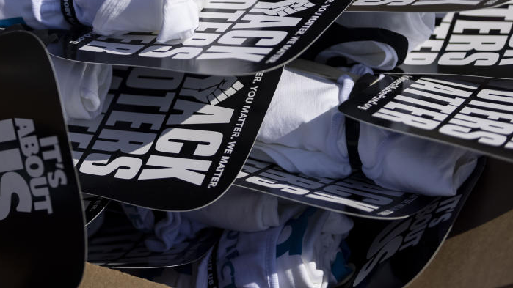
From the camera, how far is the black wristband at pixel x=355, y=124?
[A] 76.6 centimeters
[B] 107.8 centimeters
[C] 54.5 centimeters
[A] 76.6 centimeters
What distance is the spot at x=83, y=26 from the camera at?
[A] 82.4 centimeters
[B] 142.9 centimeters
[C] 47.5 centimeters
[A] 82.4 centimeters
For the spot at x=28, y=46 and the spot at x=133, y=100, whose distance to the camera is larger?
[A] the spot at x=133, y=100
[B] the spot at x=28, y=46
[A] the spot at x=133, y=100
The spot at x=213, y=34 closer than 200 centimeters to the lens?
[A] No
[B] Yes
[B] Yes
